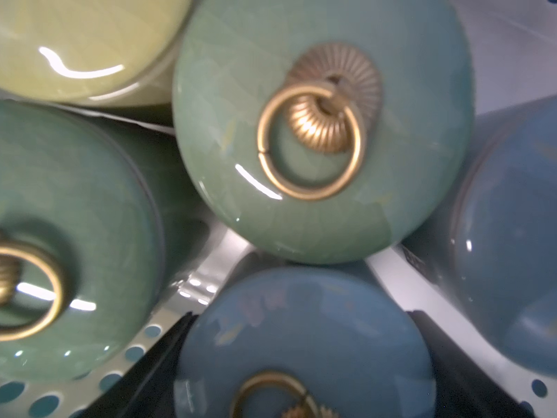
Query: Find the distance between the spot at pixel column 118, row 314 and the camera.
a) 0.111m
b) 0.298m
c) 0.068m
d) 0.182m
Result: c
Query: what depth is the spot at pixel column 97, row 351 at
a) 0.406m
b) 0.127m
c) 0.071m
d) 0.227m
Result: c
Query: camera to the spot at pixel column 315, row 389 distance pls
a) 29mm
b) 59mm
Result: b
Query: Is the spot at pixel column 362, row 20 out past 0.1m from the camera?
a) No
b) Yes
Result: a
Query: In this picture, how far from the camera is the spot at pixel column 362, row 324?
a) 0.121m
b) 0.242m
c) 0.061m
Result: c
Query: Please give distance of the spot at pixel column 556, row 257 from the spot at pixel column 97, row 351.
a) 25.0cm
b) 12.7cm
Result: b
